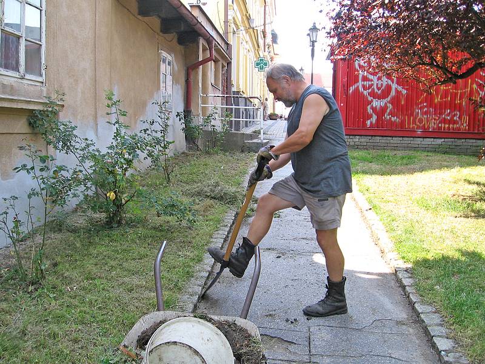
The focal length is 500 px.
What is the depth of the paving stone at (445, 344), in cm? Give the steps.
Opposite edges: (433, 342), (455, 345)
Real span: about 14.7 cm
Span in the image = sqrt((455 - 433)^2 + (345 - 342)^2) = 22 px
Depth = focal length * real span / span in the image = 500 * 14.7 / 22 = 334.1 cm
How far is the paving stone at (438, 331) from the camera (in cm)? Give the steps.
Opposite edges: (427, 330), (447, 331)
Real span: about 14.3 cm
Span in the image = sqrt((447 - 427)^2 + (331 - 330)^2) = 20 px
Depth = focal length * real span / span in the image = 500 * 14.3 / 20 = 357.5 cm
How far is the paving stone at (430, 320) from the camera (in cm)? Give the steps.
Opposite edges: (421, 319), (442, 319)
Real span: about 15.6 cm
Span in the image = 442 - 421 = 21 px
Depth = focal length * real span / span in the image = 500 * 15.6 / 21 = 371.4 cm
